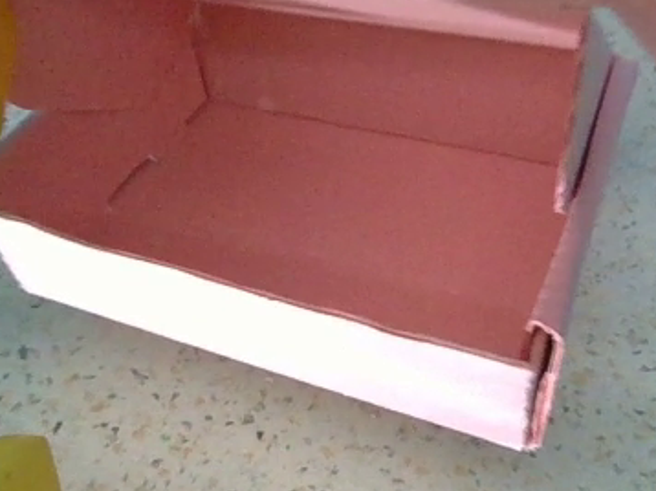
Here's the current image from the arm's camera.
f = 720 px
- Which one is more in the foreground, the surface at 526,134 or the surface at 226,303? Answer in a sentence.
- Of the surface at 526,134 and the surface at 226,303, the lower depth value goes to the surface at 226,303.
- Check whether the distance from the camera to the paper box near 319,217 is below 400 millimetres. Write 1 for yes and 0 for no.
- 1
- Roughly how far is the paper box near 319,217 from the surface at 526,134 in the actual scene? Answer in a sentence.
- Between the paper box near 319,217 and the surface at 526,134, the distance is 68 millimetres.
- Does the surface at 222,196 lie beyond 500 millimetres of the camera? Write 1 for yes and 0 for no.
- 0
